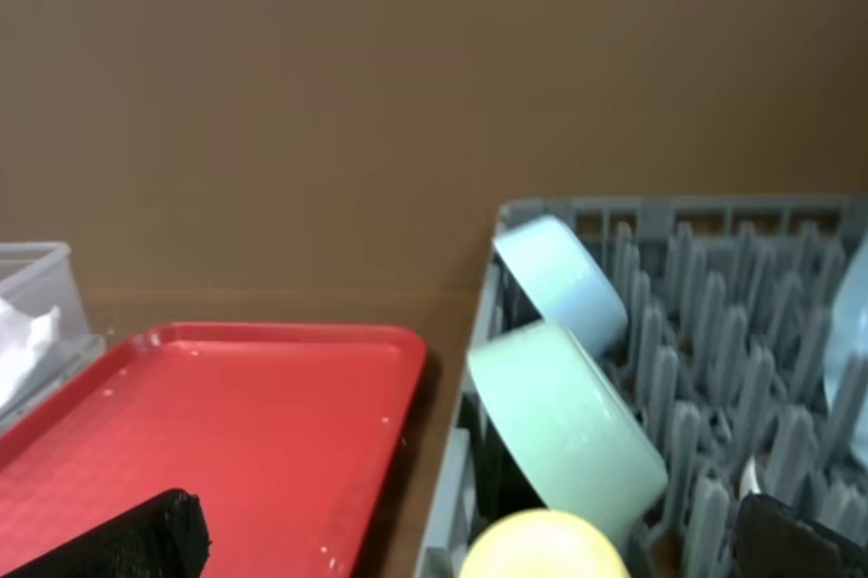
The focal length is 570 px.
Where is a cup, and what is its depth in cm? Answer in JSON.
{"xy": [550, 571], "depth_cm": 18.4}
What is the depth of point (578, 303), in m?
0.369
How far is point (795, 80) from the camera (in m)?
0.489
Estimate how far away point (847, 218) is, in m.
0.528
